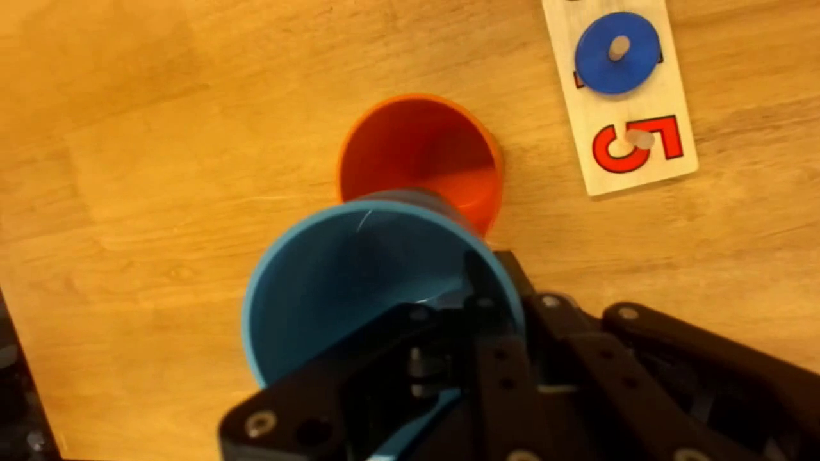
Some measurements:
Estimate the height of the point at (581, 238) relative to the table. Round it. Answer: 0 inches.
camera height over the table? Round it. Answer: 11 inches.
